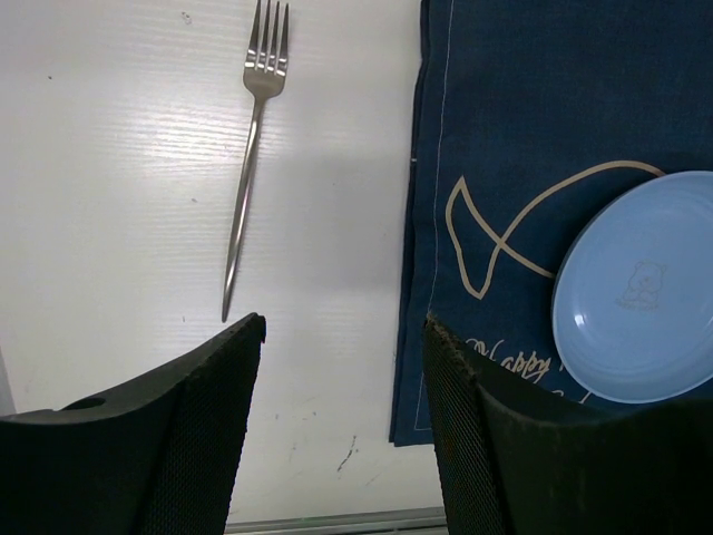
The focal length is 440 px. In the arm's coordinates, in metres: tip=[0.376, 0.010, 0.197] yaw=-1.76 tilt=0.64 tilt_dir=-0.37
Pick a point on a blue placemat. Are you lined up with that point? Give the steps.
Blue placemat: at (555, 105)
Spot straight below the gripper: (317, 231)
Offset right in the picture ≈ 0.174 m
Offset up in the picture ≈ 0.091 m
Picture right, in the arm's axes = (cos(yaw), sin(yaw)) = (cos(-1.76), sin(-1.76)) = (-0.188, -0.982)
Picture up, in the arm's axes = (-sin(yaw), cos(yaw)) = (0.982, -0.188)
Move = offset right × picture right + offset up × picture up = 0.174 × (-0.188, -0.982) + 0.091 × (0.982, -0.188) = (0.057, -0.188) m
New position = tip + move = (0.376, 0.010) + (0.057, -0.188) = (0.433, -0.178) m
Distance to move = √(0.057² + (-0.188)²) = 0.196 m
Lined up (within 0.02 m)? 0.196 ≥ 0.02, so no
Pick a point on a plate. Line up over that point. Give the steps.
Plate: at (632, 303)
Spot straight below the gripper: (317, 231)
Offset right in the picture ≈ 0.270 m
Offset up in the picture ≈ -0.068 m
Picture right, in the arm's axes = (cos(yaw), sin(yaw)) = (cos(-1.76), sin(-1.76)) = (-0.188, -0.982)
Picture up, in the arm's axes = (-sin(yaw), cos(yaw)) = (0.982, -0.188)
Move = offset right × picture right + offset up × picture up = 0.270 × (-0.188, -0.982) + (-0.068) × (0.982, -0.188) = (-0.118, -0.252) m
New position = tip + move = (0.376, 0.010) + (-0.118, -0.252) = (0.258, -0.242) m
Distance to move = √((-0.118)² + (-0.252)²) = 0.278 m
Lined up already (within 0.02 m)? 0.278 ≥ 0.02, so no
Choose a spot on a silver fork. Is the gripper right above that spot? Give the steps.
Silver fork: at (265, 61)
Spot straight below the gripper: (317, 231)
Offset right in the picture ≈ -0.032 m
Offset up in the picture ≈ 0.114 m
Picture right, in the arm's axes = (cos(yaw), sin(yaw)) = (cos(-1.76), sin(-1.76)) = (-0.188, -0.982)
Picture up, in the arm's axes = (-sin(yaw), cos(yaw)) = (0.982, -0.188)
Move = offset right × picture right + offset up × picture up = -0.032 × (-0.188, -0.982) + 0.114 × (0.982, -0.188) = (0.118, 0.010) m
New position = tip + move = (0.376, 0.010) + (0.118, 0.010) = (0.494, 0.020) m
Distance to move = √(0.118² + 0.010²) = 0.118 m
Lined up (within 0.02 m)? 0.118 ≥ 0.02, so no
